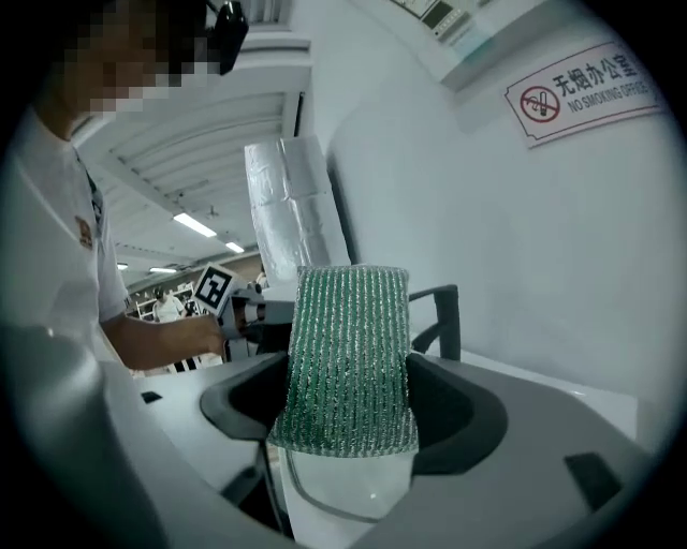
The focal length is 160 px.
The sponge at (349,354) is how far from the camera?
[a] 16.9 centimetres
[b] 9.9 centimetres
[b] 9.9 centimetres
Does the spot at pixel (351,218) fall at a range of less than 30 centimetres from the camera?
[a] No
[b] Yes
[a] No
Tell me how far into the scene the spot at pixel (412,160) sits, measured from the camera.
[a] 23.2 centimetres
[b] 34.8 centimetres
[b] 34.8 centimetres
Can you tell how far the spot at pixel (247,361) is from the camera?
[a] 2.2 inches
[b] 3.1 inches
[b] 3.1 inches
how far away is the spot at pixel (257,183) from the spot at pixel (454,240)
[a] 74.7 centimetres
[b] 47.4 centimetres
[a] 74.7 centimetres
